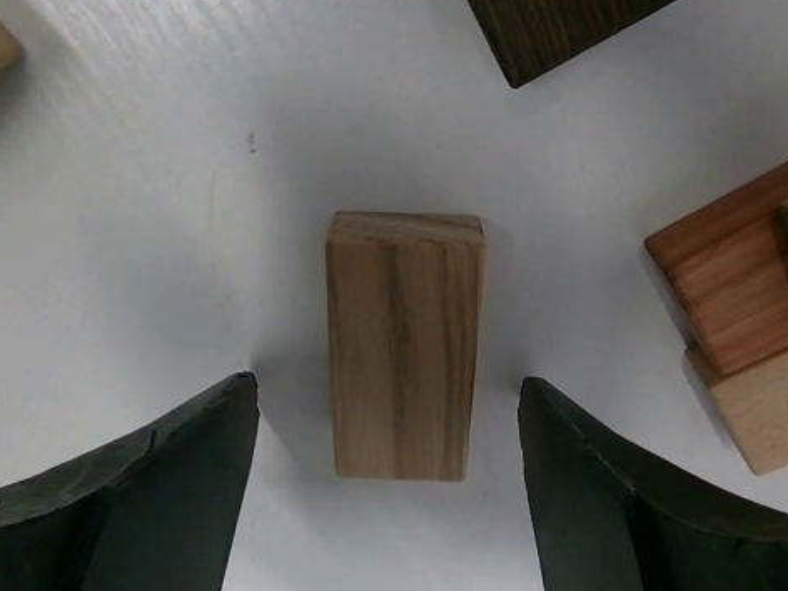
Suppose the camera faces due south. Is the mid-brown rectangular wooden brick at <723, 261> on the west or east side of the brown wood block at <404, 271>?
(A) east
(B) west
B
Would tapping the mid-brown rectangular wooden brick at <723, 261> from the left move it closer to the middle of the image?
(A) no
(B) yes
A
